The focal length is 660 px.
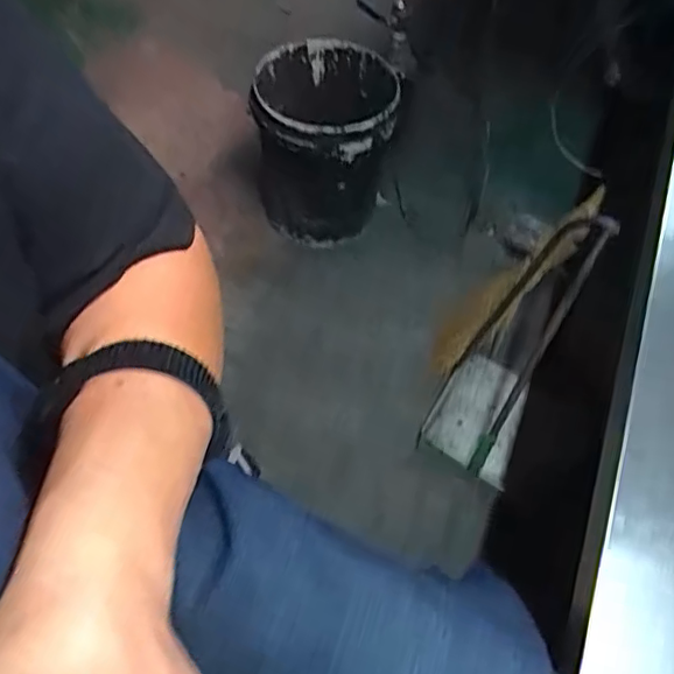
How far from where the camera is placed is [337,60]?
4.754 feet

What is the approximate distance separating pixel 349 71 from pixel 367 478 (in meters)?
0.898

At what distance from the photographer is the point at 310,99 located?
1.434 meters

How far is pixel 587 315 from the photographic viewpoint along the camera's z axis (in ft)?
4.098

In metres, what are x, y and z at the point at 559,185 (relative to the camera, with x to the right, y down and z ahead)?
(0.527, -0.358, 1.561)

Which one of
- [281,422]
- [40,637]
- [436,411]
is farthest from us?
[281,422]

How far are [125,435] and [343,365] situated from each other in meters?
1.271

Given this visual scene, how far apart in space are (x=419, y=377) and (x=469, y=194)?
607 mm

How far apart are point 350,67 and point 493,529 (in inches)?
40.48

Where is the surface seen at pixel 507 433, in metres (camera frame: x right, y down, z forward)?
(0.342, 0.192, 1.315)

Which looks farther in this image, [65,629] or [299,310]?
[299,310]

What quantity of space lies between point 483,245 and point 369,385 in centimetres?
52.9

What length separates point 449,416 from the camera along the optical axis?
135.4cm

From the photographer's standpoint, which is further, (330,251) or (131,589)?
(330,251)

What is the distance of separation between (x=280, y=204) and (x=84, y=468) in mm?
1398

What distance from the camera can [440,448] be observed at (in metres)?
1.314

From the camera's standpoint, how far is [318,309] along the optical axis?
5.347 ft

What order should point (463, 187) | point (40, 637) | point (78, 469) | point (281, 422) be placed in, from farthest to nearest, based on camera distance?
point (463, 187) → point (281, 422) → point (78, 469) → point (40, 637)

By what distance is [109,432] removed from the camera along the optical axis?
0.259 metres

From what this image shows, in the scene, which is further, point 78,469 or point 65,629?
point 78,469

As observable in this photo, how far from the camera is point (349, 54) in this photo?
144.4 centimetres

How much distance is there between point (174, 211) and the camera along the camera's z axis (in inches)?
13.96

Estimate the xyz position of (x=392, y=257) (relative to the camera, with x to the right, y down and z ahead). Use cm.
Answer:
(12.9, -18.7, 153.6)
